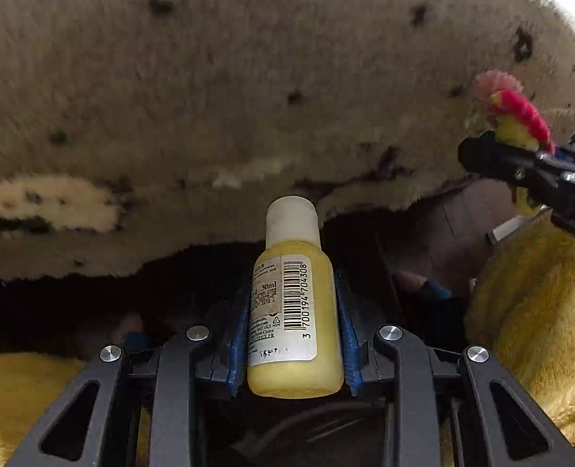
checking depth order, the point at (x=190, y=84) or the point at (x=187, y=213) nearer the camera?
The point at (x=190, y=84).

Give me the range from the camera to the yellow bottle at (x=292, y=317). In metres, please.
Approximately 0.086 m.

How far off is the point at (x=454, y=85) from whoever took this picture, in metres?
Approximately 0.124 m.

Tell me the distance from the viewpoint to the point at (x=300, y=96). In metres, please.
Approximately 0.109 m.

Work out how far the point at (x=475, y=367) is from the camera's viewpoint. In metres, please.
Approximately 0.059 m.

Which is farther away in this picture, the point at (x=521, y=292) or the point at (x=238, y=348)?
The point at (x=521, y=292).

